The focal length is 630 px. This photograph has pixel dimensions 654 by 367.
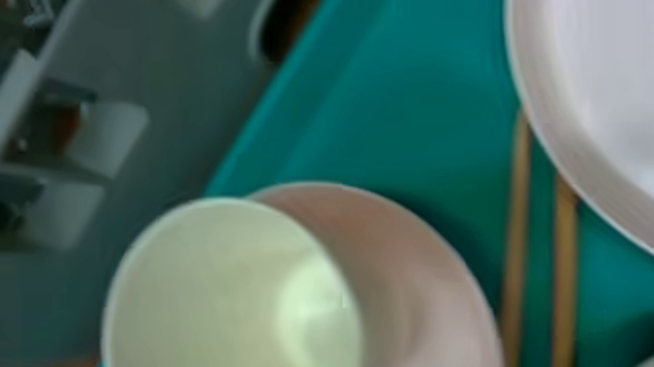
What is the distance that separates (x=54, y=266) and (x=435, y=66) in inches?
6.18

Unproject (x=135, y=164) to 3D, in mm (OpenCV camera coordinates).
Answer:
(-69, -7, 226)

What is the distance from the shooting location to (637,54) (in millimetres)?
208

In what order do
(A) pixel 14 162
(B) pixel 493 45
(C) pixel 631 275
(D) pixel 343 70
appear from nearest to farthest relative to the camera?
(A) pixel 14 162, (C) pixel 631 275, (B) pixel 493 45, (D) pixel 343 70

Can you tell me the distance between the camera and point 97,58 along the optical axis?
7.36 inches

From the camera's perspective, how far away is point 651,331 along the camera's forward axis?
20.2 centimetres

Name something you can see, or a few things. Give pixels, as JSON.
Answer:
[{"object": "cup", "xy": [231, 348]}, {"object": "pink bowl", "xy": [429, 358]}]

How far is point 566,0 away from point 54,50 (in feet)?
0.532

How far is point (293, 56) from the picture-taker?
0.808ft

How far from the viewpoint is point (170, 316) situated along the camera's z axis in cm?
17.5

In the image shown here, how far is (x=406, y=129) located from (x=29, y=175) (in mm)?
131

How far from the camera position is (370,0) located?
24.5 centimetres

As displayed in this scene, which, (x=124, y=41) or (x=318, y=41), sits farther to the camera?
(x=318, y=41)

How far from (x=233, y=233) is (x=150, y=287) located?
0.028 meters

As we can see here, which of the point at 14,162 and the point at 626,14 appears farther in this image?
the point at 626,14

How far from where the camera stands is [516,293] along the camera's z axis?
0.217m

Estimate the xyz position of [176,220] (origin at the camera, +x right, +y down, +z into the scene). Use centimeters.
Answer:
(-4.1, 1.0, 16.9)

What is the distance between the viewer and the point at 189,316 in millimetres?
177
